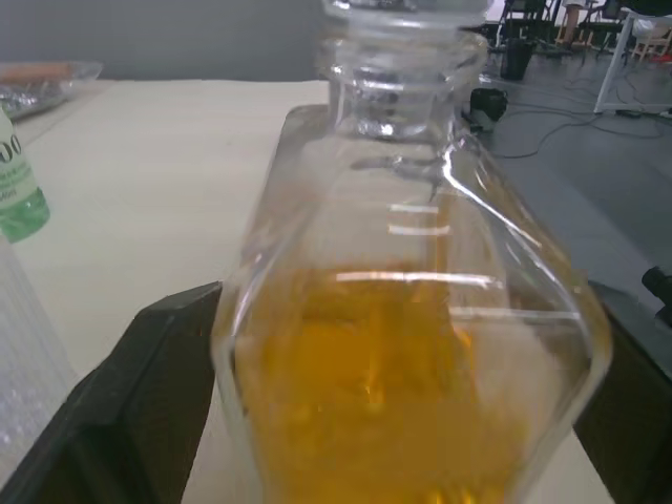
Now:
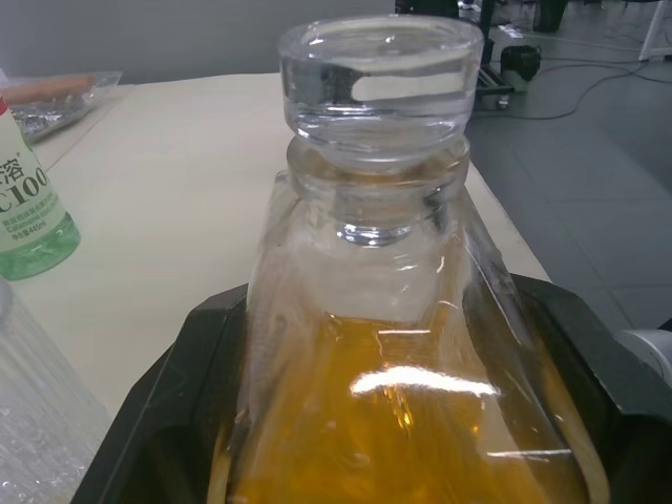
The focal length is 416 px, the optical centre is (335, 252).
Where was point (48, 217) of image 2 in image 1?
[19, 187]
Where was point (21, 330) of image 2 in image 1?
[2, 253]
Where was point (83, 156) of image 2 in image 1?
[57, 141]
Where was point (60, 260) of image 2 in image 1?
[26, 234]
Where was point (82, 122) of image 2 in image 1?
[57, 110]
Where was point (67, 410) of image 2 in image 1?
[39, 351]
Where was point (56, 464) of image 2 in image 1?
[21, 407]
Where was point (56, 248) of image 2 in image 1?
[22, 222]
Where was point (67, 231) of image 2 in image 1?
[36, 206]
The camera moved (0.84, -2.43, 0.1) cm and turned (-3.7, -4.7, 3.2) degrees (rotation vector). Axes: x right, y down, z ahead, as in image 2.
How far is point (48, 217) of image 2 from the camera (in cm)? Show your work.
Same point in image 1: (19, 187)
Lens distortion: small
With the camera's turn undone = (19, 187) rotated by (3.7, 4.7, -3.2) degrees = (63, 180)
Shift in y = 180 - 217 = -37 px
Pixels from centre = 180 - 252 = -72 px
Depth = (focal length × move down - pixels from centre × move ahead) / shift = (416 × (-2.43) - (-72) × 0.1) / (-37) = (-1010.88 - (-7.2)) / (-37) = -1003.68 / (-37) = 27.1 cm
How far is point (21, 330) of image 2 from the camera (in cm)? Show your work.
Same point in image 1: (2, 253)
Lens distortion: small
With the camera's turn undone = (2, 253) rotated by (3.7, 4.7, -3.2) degrees = (54, 243)
Shift in y = 243 - 330 = -87 px
Pixels from centre = 243 - 252 = -9 px
Depth = (focal length × move down - pixels from centre × move ahead) / shift = (416 × (-2.43) - (-9) × 0.1) / (-87) = (-1010.88 - (-0.9)) / (-87) = -1009.98 / (-87) = 11.6 cm
